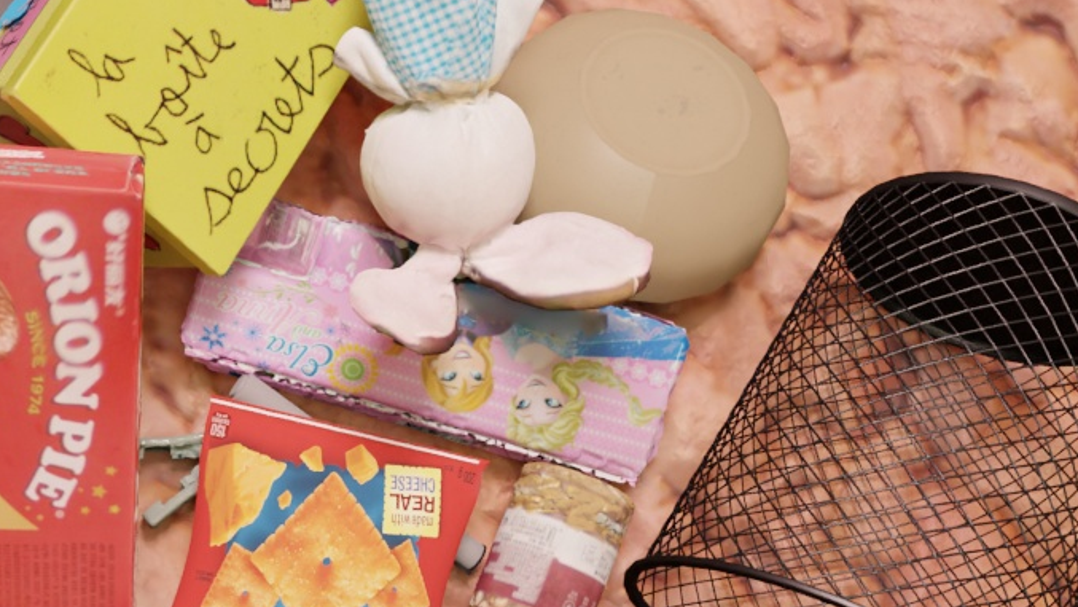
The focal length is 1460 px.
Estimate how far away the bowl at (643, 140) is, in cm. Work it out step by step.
Edge pixels: (643, 11), (643, 303)
Real span ≈ 13.5 cm
Apparent span = 303 - 11 = 292 px
Depth = focal length * real span / apparent span = 1460 * 13.5 / 292 = 67.5 cm
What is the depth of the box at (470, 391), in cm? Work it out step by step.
Edge pixels: (195, 282), (663, 423)
Real span ≈ 22.6 cm
Apparent span = sqrt((663 - 195)^2 + (423 - 282)^2) = 489 px
Depth = focal length * real span / apparent span = 1460 * 22.6 / 489 = 67.5 cm
